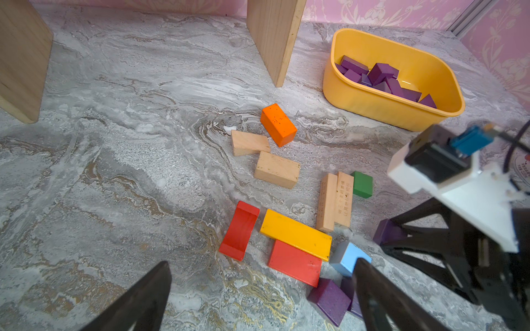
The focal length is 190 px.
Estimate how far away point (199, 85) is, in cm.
34.1
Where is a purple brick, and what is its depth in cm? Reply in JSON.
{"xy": [326, 297], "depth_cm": 19.7}
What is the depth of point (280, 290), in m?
0.219
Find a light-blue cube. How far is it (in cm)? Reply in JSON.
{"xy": [343, 261], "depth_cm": 21.5}
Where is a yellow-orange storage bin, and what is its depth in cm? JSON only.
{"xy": [426, 75], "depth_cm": 39.9}
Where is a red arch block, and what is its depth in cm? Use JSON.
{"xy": [236, 239], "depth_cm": 22.3}
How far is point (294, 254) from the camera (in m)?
0.225
